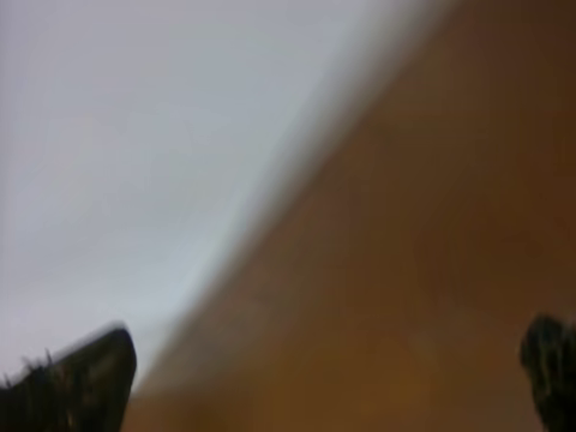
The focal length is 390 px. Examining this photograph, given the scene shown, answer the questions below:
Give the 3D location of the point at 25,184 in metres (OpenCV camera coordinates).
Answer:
(-0.307, -0.037, 0.480)

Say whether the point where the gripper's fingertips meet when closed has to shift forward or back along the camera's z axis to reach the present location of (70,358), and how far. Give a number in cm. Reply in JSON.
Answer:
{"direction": "back", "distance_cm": 1.8}

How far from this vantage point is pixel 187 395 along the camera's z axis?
0.837 meters

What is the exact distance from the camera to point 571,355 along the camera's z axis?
0.072 meters

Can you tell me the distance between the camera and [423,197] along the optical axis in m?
0.385

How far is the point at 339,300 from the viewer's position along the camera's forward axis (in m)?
0.476

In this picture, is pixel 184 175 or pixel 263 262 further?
pixel 263 262

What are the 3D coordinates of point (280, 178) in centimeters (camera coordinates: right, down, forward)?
(-1.1, -5.8, 59.7)

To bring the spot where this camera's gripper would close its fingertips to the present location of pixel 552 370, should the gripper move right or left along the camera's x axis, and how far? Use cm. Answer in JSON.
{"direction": "right", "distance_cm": 4.9}

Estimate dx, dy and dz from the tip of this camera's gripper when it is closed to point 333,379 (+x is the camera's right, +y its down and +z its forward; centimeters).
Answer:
(4.8, 16.6, 37.9)

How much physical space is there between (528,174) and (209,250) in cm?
52.1

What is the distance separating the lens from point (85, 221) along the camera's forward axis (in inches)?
21.85

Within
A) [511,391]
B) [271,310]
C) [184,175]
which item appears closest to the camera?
[511,391]

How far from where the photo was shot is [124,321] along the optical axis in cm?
80.0

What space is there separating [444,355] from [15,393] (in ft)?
1.168

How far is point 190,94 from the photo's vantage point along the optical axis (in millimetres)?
443

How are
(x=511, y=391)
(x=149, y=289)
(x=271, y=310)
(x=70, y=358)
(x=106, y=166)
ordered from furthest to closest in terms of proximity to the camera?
(x=149, y=289) → (x=271, y=310) → (x=106, y=166) → (x=511, y=391) → (x=70, y=358)

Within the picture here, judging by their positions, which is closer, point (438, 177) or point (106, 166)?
point (438, 177)

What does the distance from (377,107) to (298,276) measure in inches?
9.94

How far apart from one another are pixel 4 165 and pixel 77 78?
0.144 metres

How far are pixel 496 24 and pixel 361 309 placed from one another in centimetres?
31.7

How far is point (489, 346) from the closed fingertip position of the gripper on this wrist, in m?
0.285

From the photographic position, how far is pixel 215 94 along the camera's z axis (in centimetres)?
45.2

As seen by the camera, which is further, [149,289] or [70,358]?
[149,289]

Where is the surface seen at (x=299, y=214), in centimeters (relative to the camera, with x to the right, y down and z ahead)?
(1.7, -0.3, 56.0)

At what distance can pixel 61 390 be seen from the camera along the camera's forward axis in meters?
0.073

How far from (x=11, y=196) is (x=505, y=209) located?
21.24 inches
